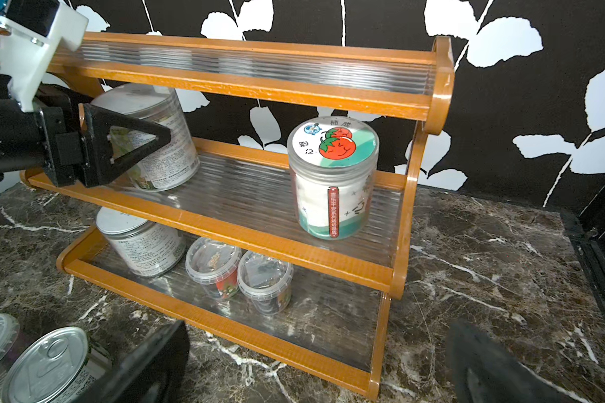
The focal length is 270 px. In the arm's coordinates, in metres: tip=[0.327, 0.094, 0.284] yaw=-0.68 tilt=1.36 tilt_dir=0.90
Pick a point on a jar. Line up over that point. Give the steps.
Jar: pixel (331, 144)
Where the gripper would land: below the image
Error right in the image ≈ 0.014 m
Error up in the image ≈ 0.163 m
Image right, in the arm's axes = (cos(yaw), sin(yaw)) = (cos(-0.68), sin(-0.68)) = (0.778, -0.629)
Image up, in the arm's axes = (-sin(yaw), cos(yaw)) = (0.629, 0.778)
Move = error right × image right + error up × image up = 0.014 × (0.778, -0.629) + 0.163 × (0.629, 0.778) = (0.113, 0.118) m
New position = tip + move = (0.327, 0.094) + (0.113, 0.118) = (0.440, 0.212) m
Length of the move = √(0.113² + 0.118²) = 0.163 m
Lined up before the move (within 0.02 m)? 0.163 ≥ 0.02, so no
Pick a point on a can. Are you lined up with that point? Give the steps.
Can: pixel (65, 360)
Where the gripper would land: below the image
Error right in the image ≈ -0.277 m
Error up in the image ≈ 0.069 m
Image right, in the arm's axes = (cos(yaw), sin(yaw)) = (cos(-0.68), sin(-0.68)) = (0.778, -0.629)
Image up, in the arm's axes = (-sin(yaw), cos(yaw)) = (0.629, 0.778)
Move = error right × image right + error up × image up = -0.277 × (0.778, -0.629) + 0.069 × (0.629, 0.778) = (-0.172, 0.228) m
New position = tip + move = (0.327, 0.094) + (-0.172, 0.228) = (0.155, 0.322) m
Length of the move = √((-0.172)² + 0.228²) = 0.286 m
Lined up (within 0.02 m)? 0.286 ≥ 0.02, so no
